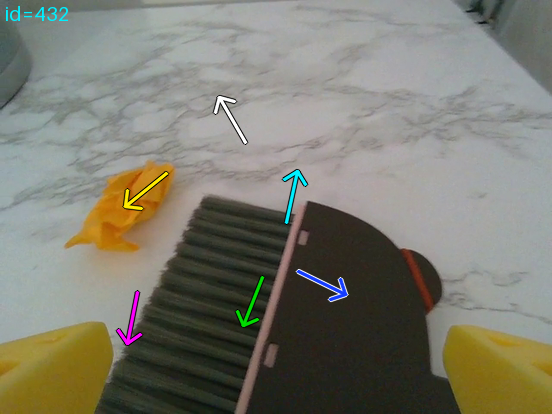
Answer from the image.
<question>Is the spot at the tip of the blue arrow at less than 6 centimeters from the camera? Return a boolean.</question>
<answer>false</answer>
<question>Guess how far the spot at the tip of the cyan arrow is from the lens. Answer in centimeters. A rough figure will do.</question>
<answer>21</answer>
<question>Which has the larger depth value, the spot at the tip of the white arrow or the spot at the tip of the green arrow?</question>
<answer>spot at the tip of the white arrow</answer>
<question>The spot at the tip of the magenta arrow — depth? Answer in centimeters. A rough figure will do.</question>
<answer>14</answer>
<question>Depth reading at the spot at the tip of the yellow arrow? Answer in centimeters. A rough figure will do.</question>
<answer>17</answer>
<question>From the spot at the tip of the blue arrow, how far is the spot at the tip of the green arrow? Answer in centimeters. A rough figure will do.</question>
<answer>4</answer>
